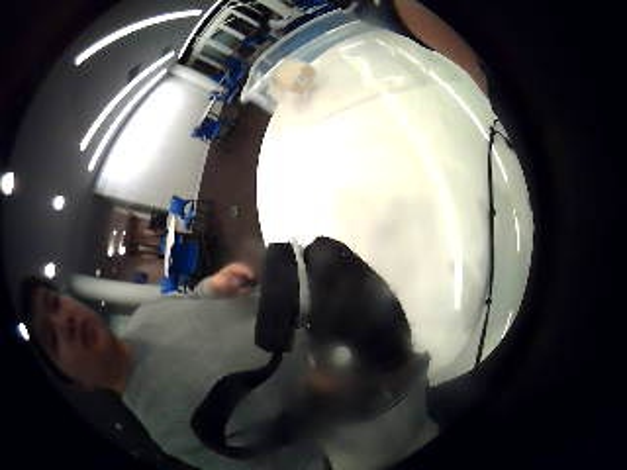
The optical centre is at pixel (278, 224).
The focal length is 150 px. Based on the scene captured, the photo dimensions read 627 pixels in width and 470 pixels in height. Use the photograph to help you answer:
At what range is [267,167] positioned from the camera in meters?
0.458

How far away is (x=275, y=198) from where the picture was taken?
0.402 meters

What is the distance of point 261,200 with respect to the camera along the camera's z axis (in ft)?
1.452
